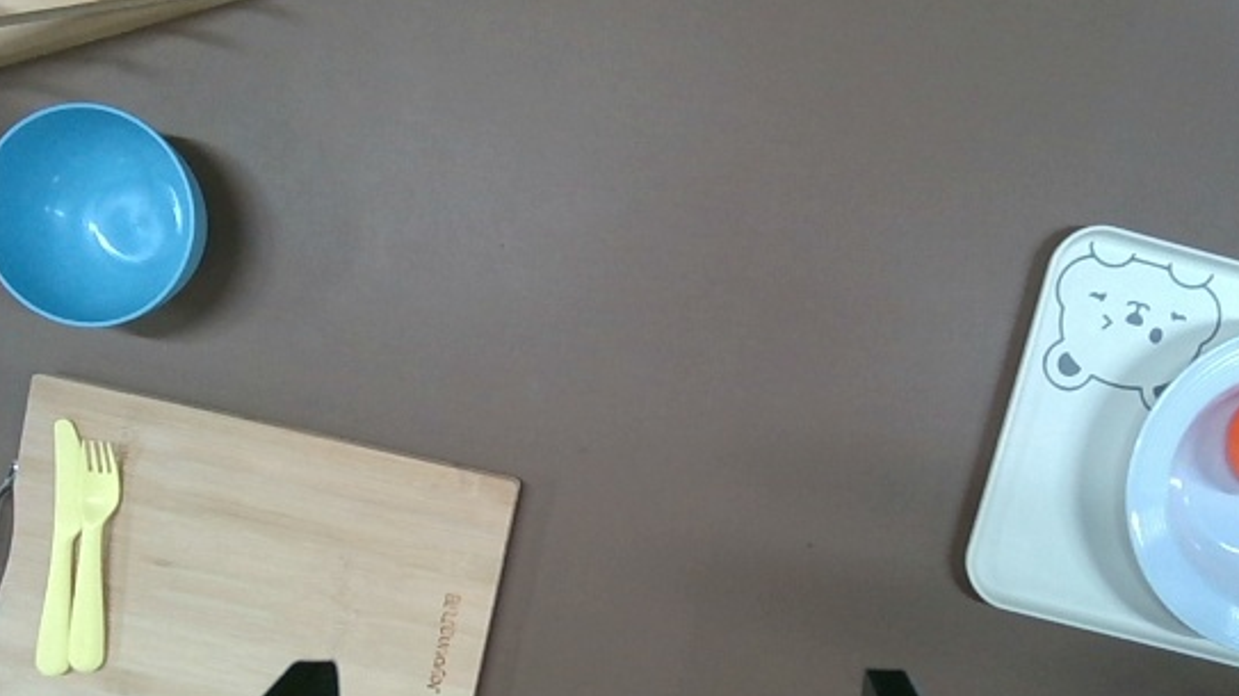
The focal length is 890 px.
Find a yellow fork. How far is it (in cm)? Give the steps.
Pixel: (99, 487)
Endpoints: (87, 670), (103, 442)
Apparent size = sqrt((103 - 87)**2 + (670 - 442)**2) = 229 px
True size ~ 15.5 cm
Depth = focal length * true size / apparent size = 890 * 15.5 / 229 = 60.2 cm
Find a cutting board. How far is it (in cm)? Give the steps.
Pixel: (268, 546)
Endpoints: (12, 544), (482, 648)
Apparent size = sqrt((482 - 12)**2 + (648 - 544)**2) = 481 px
True size ~ 32.4 cm
Depth = focal length * true size / apparent size = 890 * 32.4 / 481 = 60.0 cm
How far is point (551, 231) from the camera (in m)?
0.590
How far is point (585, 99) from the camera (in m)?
0.585
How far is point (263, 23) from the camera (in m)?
0.580
